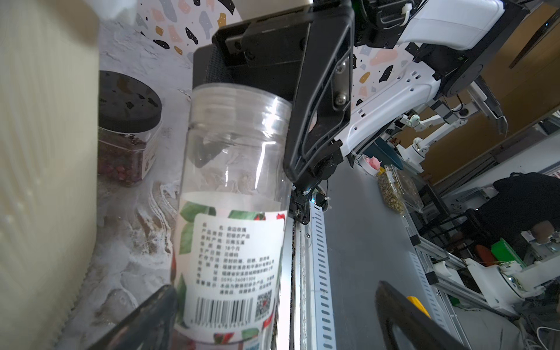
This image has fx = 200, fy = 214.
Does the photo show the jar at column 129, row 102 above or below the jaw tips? The jar at column 129, row 102 appears above the jaw tips in the photo.
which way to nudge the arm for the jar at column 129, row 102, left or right From what I can see, left.
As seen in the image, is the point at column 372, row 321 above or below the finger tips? In the image, the point at column 372, row 321 is below the finger tips.
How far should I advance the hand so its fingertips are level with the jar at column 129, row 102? Around 18.4 centimeters to go.
